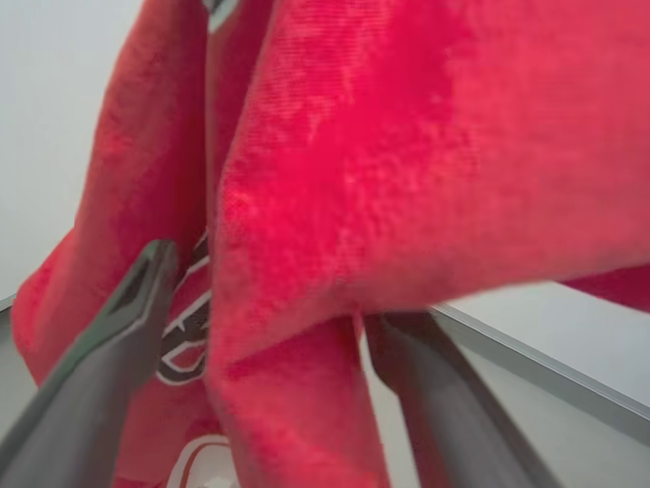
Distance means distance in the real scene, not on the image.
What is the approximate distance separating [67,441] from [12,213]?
60.0cm

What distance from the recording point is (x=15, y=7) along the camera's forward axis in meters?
0.420

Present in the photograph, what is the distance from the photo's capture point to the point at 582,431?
72.5 centimetres

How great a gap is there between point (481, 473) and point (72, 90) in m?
0.622

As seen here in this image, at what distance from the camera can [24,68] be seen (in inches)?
18.00

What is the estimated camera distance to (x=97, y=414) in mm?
67

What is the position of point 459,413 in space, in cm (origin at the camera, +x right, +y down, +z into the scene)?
(2.0, 2.5, 7.1)

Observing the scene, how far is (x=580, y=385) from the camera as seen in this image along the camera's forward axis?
0.709 m

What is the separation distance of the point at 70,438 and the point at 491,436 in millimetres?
61

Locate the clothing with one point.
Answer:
(484, 120)

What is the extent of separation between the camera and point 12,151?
1.605 ft

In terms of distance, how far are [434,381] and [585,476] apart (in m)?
0.732

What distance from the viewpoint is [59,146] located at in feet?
1.789

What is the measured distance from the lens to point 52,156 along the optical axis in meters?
0.541

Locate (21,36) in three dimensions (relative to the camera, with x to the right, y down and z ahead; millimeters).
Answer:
(-343, -237, 438)
